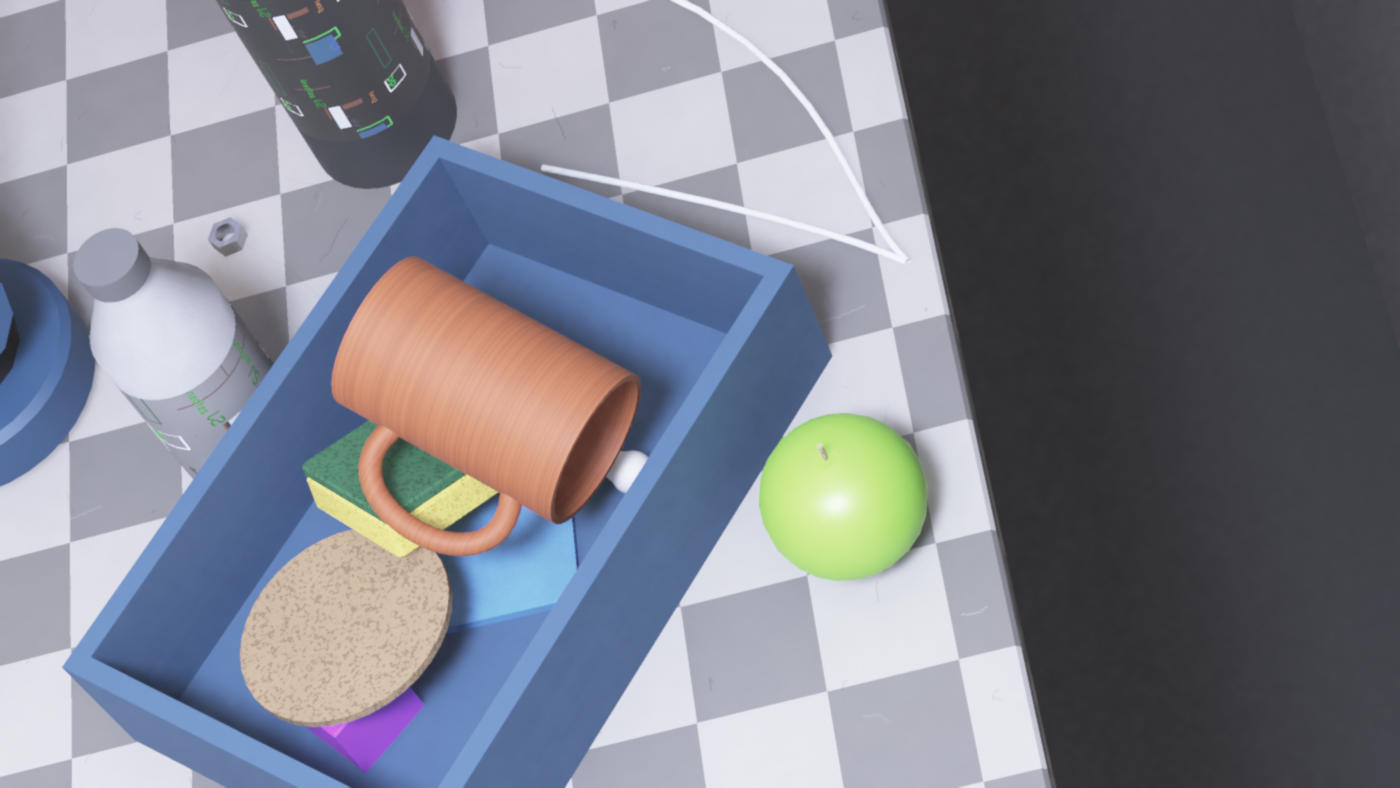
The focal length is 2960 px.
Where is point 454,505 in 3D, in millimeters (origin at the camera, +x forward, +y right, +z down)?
(1293, -107, 49)

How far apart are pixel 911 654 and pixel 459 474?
0.21 meters

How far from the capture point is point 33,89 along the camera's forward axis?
1.57 meters

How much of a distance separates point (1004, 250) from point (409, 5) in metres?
0.76

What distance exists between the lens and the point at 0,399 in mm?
1418

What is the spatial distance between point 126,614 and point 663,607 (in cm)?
23.3

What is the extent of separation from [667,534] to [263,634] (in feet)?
0.61

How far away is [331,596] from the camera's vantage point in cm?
129.5

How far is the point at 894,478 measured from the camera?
1238 mm

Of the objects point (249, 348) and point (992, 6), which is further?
point (992, 6)

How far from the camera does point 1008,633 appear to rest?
4.096 ft

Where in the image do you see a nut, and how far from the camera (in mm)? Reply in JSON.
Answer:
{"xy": [225, 230], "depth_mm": 1477}

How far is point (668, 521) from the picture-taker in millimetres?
1265

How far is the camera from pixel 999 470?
2.08m

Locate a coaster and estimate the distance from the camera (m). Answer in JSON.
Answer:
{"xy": [344, 630], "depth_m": 1.281}

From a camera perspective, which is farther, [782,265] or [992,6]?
[992,6]

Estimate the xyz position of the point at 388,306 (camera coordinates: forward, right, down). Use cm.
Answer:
(125.2, -13.2, -3.7)

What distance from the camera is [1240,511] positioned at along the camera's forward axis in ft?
6.62

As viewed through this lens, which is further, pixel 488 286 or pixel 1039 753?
pixel 488 286
